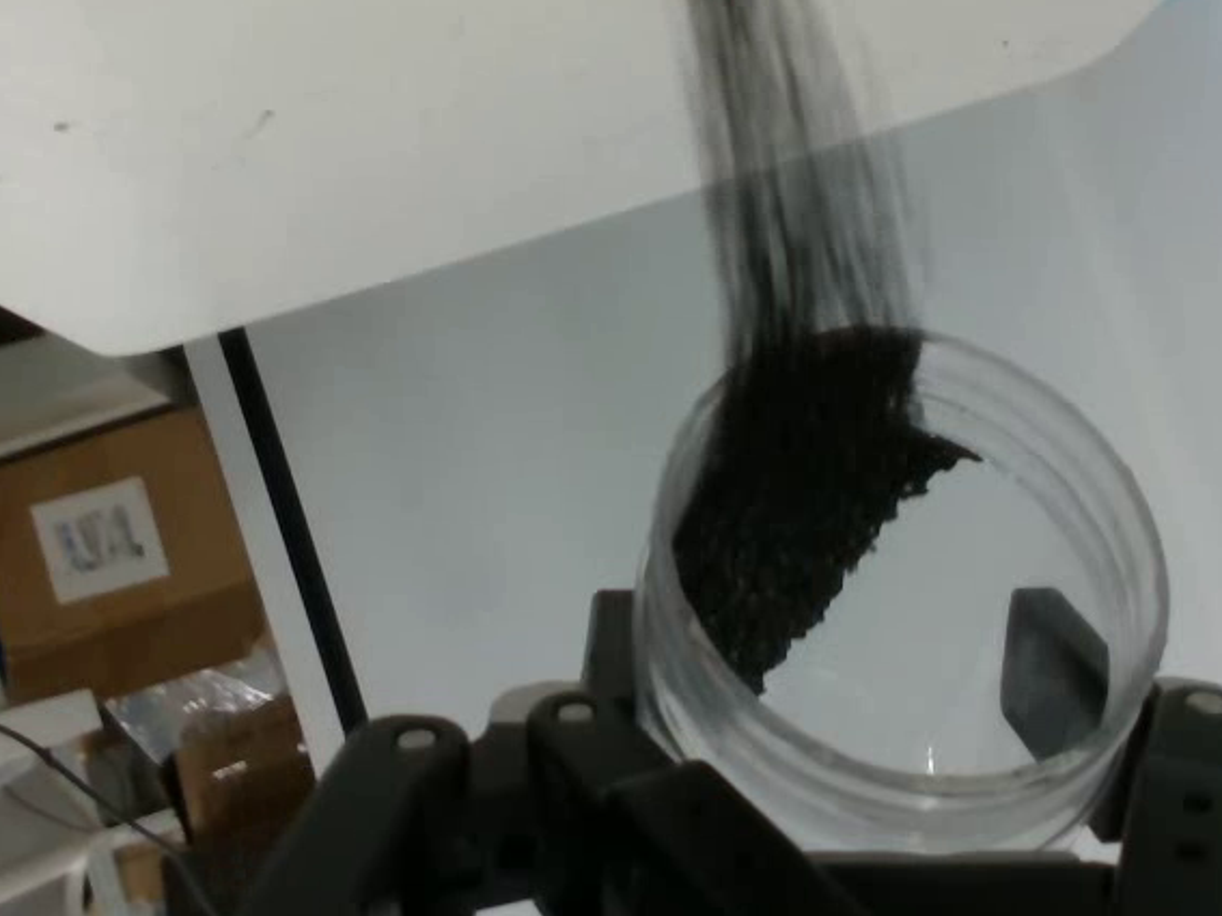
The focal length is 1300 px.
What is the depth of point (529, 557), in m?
1.020
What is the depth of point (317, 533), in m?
1.034
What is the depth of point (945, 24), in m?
0.612
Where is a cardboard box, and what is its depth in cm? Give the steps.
Pixel: (95, 544)
Opposite edges: (74, 443), (146, 684)
Size in pixels = √((146 - 74)² + (684 - 443)²) = 252 px
Physical size ≈ 23.0 cm
Depth = focal length × physical size / size in pixels = 1300 × 23.0 / 252 = 118.7 cm
